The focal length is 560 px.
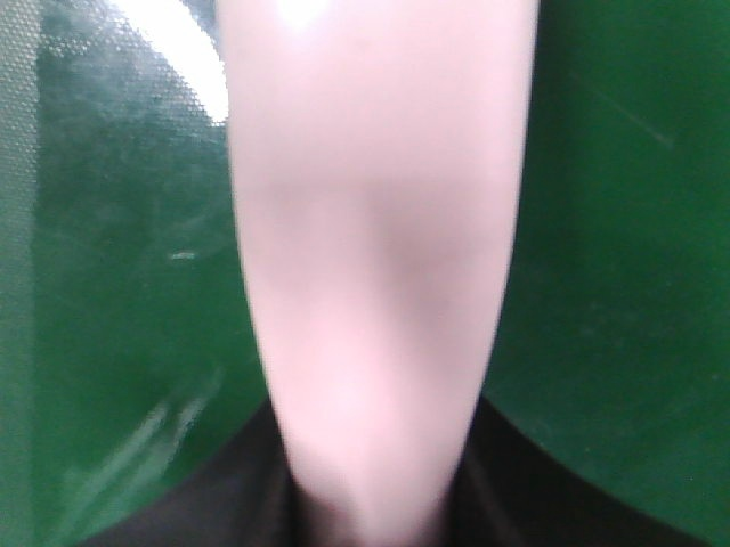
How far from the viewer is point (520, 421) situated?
14.9cm

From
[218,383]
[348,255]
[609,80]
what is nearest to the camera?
[348,255]

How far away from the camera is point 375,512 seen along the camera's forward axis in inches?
3.32

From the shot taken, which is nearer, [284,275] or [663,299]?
[284,275]

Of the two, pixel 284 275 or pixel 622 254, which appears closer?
pixel 284 275

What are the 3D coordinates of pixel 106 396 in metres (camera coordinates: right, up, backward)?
(-0.067, -0.036, -0.147)

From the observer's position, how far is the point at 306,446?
0.085 metres

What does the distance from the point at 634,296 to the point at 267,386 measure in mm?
95

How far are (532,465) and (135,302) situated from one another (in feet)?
0.339

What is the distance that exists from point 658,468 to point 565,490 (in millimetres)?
104

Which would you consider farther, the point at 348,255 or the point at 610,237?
the point at 610,237

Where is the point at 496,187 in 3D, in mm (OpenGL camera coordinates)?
(18, 10, -80)

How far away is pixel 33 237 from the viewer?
13.5 cm

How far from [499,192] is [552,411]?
0.089 meters

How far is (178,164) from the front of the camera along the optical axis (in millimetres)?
130

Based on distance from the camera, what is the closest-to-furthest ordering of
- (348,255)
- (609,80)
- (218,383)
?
1. (348,255)
2. (609,80)
3. (218,383)

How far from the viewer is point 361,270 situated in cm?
7.6

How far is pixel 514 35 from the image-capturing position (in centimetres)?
7.9

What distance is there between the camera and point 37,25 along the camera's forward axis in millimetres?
122

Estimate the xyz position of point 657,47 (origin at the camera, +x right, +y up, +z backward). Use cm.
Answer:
(6.3, 4.5, -12.4)

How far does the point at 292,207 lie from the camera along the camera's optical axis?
0.076 m

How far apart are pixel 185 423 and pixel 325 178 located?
0.102 meters
